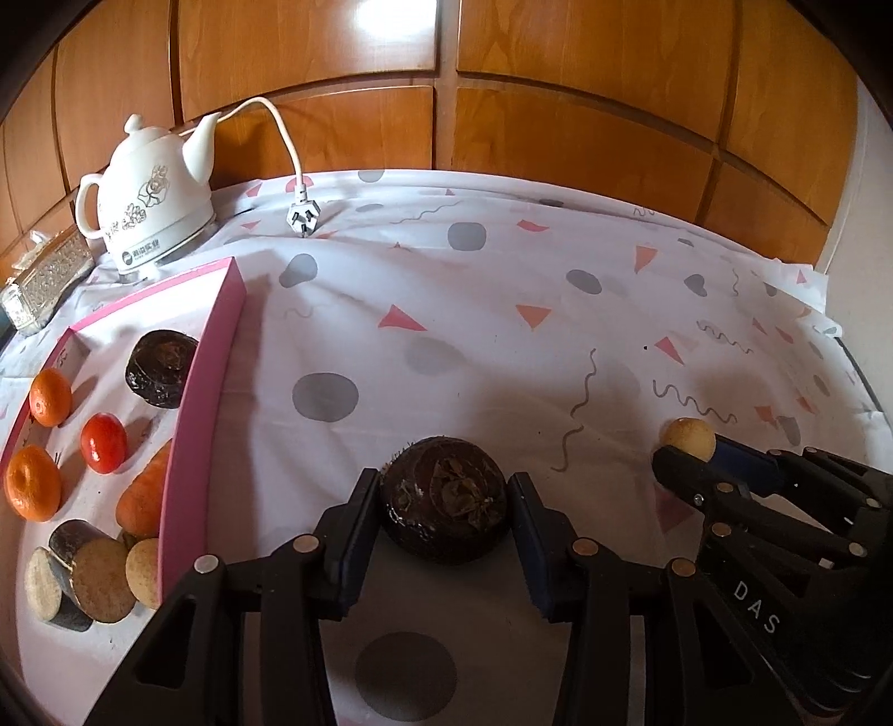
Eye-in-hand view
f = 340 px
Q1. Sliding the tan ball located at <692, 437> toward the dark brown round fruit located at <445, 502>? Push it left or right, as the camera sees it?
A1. Left.

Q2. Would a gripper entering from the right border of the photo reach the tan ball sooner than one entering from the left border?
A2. Yes.

